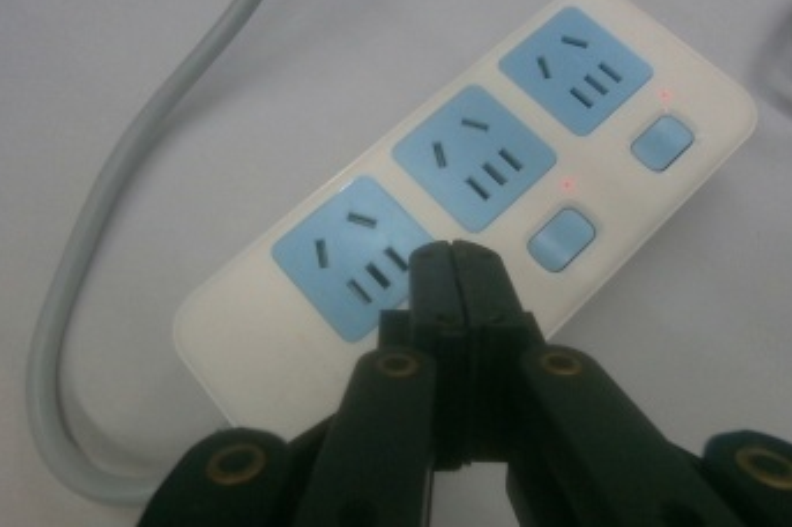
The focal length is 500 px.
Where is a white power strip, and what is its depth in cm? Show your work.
Position in the image: (541, 165)
Opposite edges: (235, 422), (693, 53)
Size in the image = sqrt((693 - 235)**2 + (422 - 53)**2) = 588 px
True size ~ 16.5 cm
Distance from the camera = focal length * true size / size in the image = 500 * 16.5 / 588 = 14.0 cm
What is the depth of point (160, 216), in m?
0.17
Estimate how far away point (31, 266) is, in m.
0.16
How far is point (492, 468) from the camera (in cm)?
14.2
